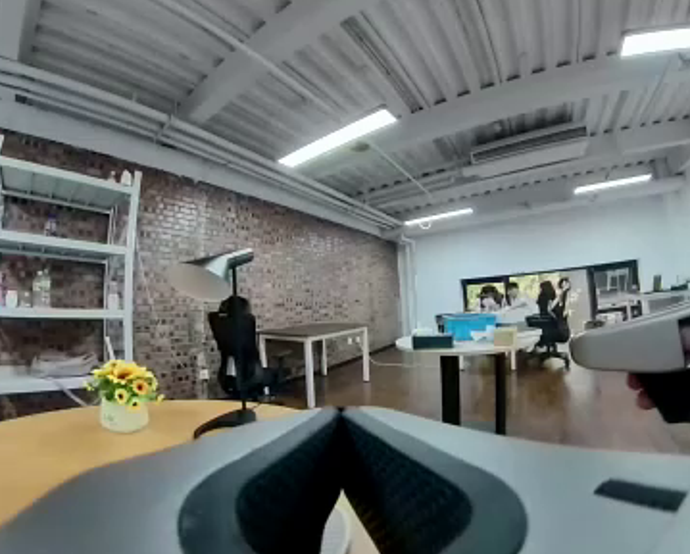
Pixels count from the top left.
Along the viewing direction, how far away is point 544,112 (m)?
2.76m
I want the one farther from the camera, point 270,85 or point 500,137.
point 500,137
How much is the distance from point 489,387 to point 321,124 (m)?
3.56m
